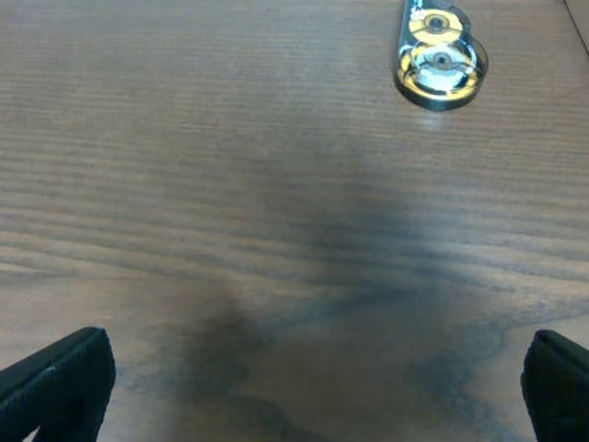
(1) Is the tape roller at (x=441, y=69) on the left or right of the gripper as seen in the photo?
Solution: The tape roller at (x=441, y=69) lies to the gripper's right.
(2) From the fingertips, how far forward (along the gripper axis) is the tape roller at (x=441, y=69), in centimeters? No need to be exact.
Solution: The fingertips would come level with the tape roller at (x=441, y=69) after a forward move of 16 cm.
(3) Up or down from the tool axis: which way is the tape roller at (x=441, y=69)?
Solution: To aim directly at the tape roller at (x=441, y=69), the end effector must shift, in its own frame, up.
